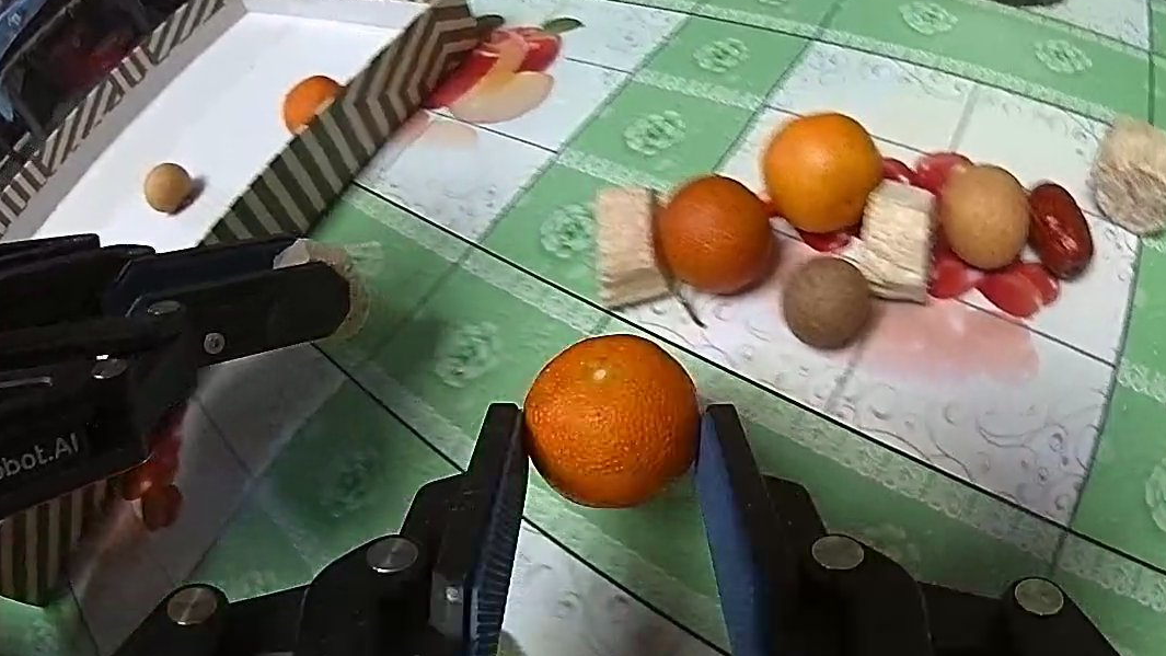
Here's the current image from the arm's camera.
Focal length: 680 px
> Judging by the image, how wide do you think the small brown round fruit at <827, 305> is, in meters?
Roughly 0.022 meters.
> What's the z-distance of the small brown round fruit at <827, 305> from the camera, in meters?
Approximately 0.152 meters.
